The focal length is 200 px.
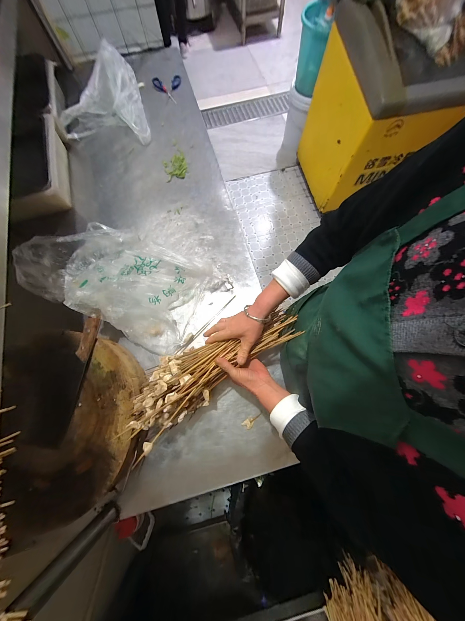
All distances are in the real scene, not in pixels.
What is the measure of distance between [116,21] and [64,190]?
87.1cm

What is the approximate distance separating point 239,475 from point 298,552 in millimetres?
521

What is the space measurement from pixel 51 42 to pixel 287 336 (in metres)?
1.511

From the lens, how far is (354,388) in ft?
0.758

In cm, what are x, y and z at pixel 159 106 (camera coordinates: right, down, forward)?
(-30.9, -86.5, 87.1)

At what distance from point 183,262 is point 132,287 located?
147 millimetres

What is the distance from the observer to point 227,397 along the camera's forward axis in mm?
548

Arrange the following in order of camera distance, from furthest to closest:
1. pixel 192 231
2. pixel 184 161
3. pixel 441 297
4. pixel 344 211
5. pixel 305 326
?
pixel 184 161
pixel 192 231
pixel 305 326
pixel 344 211
pixel 441 297

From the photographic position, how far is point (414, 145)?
3.636 ft

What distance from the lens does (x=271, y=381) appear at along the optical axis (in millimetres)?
438

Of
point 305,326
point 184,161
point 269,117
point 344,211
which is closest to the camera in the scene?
point 344,211

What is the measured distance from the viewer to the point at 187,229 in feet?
2.298

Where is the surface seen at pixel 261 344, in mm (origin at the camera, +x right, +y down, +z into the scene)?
(65, 77, 467)

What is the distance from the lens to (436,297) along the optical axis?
180 millimetres

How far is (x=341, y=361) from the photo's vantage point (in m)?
0.253

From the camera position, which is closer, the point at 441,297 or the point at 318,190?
the point at 441,297

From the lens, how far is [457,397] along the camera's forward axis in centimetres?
15.7

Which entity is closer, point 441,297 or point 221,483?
point 441,297

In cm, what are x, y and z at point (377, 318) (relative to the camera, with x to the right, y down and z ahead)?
(16.0, 0.8, 22.5)

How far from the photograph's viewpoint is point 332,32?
1020 millimetres

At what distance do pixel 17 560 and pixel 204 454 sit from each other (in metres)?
0.458

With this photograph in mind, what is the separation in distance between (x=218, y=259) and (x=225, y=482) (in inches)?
23.77

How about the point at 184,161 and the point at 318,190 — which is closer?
the point at 184,161
